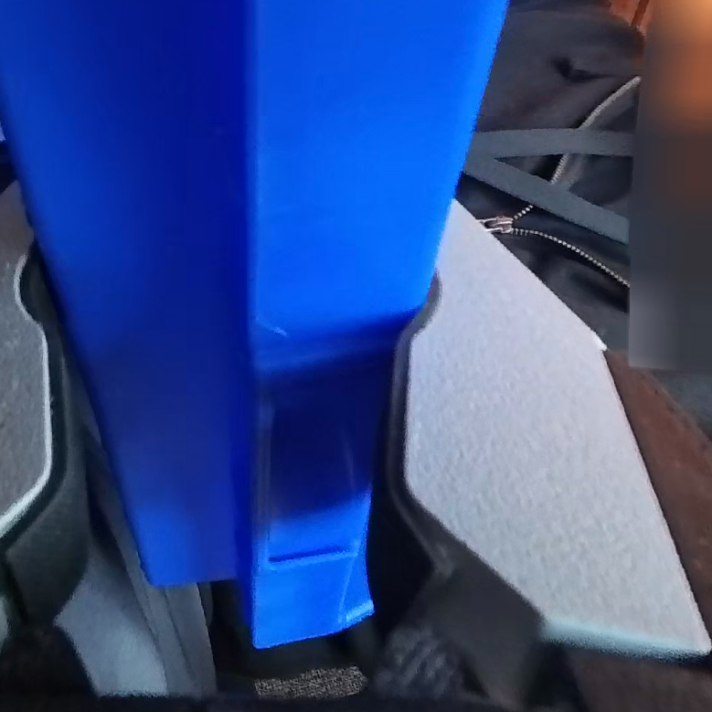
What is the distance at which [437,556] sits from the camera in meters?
0.073

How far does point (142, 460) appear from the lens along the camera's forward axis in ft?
0.405

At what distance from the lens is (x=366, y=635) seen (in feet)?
0.859

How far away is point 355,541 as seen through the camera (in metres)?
0.151

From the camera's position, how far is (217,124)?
0.240ft

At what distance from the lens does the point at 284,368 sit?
0.102 meters

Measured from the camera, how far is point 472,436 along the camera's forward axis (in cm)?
8.4
